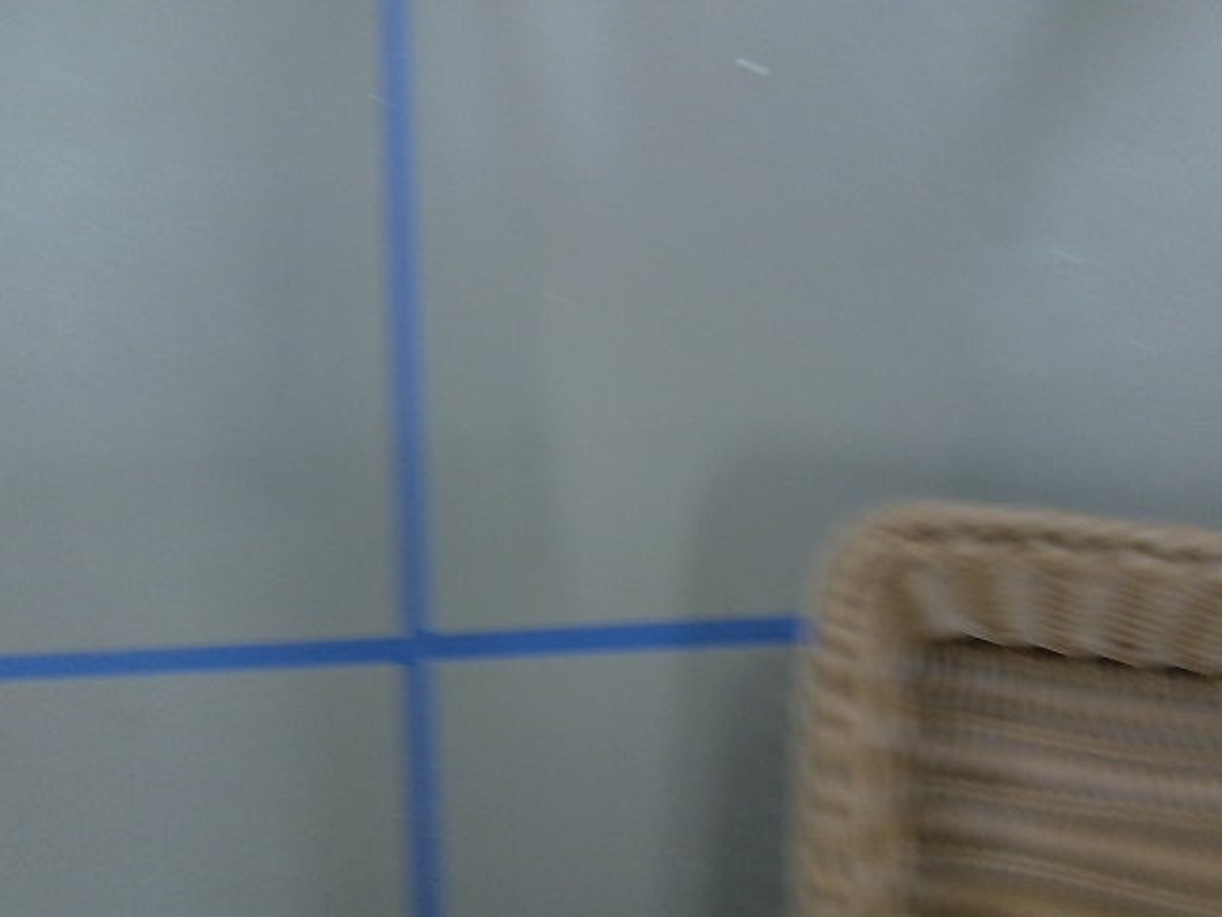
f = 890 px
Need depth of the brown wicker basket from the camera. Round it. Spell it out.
thirty-one centimetres

